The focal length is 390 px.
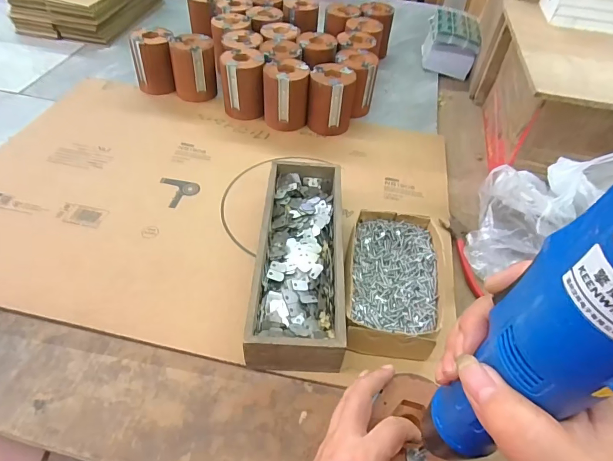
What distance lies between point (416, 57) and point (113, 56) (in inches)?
26.55

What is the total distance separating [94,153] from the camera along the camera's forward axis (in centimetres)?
63.7

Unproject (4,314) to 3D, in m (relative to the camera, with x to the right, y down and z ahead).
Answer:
(-0.355, 0.099, 0.460)

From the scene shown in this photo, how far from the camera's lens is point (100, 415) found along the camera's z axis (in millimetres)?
392

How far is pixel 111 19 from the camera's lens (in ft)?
2.812

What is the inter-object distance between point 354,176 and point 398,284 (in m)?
0.220

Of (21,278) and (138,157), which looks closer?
(21,278)

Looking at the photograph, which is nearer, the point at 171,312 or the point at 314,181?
the point at 171,312

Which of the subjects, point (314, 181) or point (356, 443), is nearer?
point (356, 443)

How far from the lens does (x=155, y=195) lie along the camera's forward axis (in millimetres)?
581

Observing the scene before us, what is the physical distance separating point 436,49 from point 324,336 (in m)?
0.716

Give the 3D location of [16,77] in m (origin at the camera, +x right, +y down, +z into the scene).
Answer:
(-0.579, -0.304, 0.779)

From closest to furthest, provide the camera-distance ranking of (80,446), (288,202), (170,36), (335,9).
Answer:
1. (80,446)
2. (288,202)
3. (170,36)
4. (335,9)

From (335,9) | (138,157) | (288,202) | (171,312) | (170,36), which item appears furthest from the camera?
(335,9)

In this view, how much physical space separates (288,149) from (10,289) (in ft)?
1.432

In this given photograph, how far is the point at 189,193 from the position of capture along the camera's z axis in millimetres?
592

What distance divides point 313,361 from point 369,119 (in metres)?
0.505

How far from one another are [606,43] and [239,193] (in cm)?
58.2

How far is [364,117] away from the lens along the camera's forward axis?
0.750 m

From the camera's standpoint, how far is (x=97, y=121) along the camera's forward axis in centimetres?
69.4

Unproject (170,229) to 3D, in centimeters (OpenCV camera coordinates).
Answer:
(-18.8, -0.1, 54.0)

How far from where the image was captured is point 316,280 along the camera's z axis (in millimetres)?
465

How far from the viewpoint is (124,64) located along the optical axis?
0.832 metres
